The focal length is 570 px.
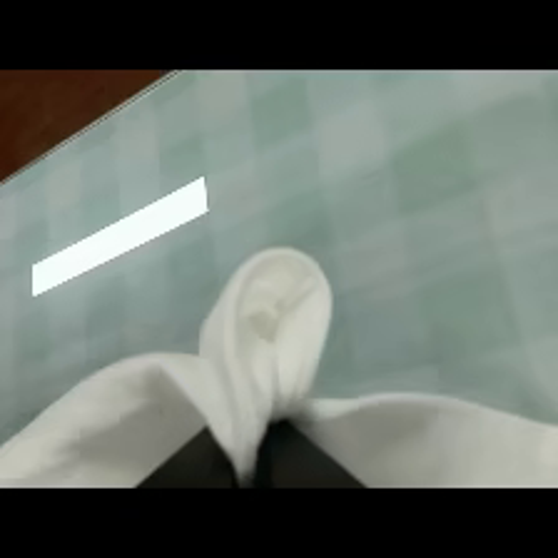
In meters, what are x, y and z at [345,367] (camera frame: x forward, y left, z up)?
(0.290, -0.052, -0.029)

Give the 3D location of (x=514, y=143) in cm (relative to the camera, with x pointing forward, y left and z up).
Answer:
(26.8, -12.7, 7.8)

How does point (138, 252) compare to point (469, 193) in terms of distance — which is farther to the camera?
point (138, 252)

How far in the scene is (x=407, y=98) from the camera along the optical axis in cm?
30.8

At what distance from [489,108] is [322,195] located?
92 millimetres

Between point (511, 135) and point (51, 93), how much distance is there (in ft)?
6.81

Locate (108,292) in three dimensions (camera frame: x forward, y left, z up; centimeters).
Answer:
(39.9, 9.3, 1.2)

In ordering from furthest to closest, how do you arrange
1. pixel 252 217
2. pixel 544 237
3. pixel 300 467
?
pixel 252 217 → pixel 544 237 → pixel 300 467

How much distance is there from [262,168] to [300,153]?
26mm

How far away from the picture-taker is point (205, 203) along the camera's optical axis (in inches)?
14.57

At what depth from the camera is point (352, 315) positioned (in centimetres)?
29.3

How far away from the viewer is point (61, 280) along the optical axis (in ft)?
1.42

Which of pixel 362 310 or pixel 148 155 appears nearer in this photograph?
pixel 362 310

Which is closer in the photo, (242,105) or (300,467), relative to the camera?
(300,467)

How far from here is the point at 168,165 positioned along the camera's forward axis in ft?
1.31

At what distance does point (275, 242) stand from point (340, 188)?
0.157 feet

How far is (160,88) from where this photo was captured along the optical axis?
422mm

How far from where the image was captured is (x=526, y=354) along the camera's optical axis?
24.4 centimetres

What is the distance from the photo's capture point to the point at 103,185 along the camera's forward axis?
43.2 cm

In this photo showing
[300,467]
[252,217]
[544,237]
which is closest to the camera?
[300,467]

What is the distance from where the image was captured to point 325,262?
30.9 cm

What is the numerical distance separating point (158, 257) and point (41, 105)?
1.95 m

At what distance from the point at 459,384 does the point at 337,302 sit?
74 millimetres
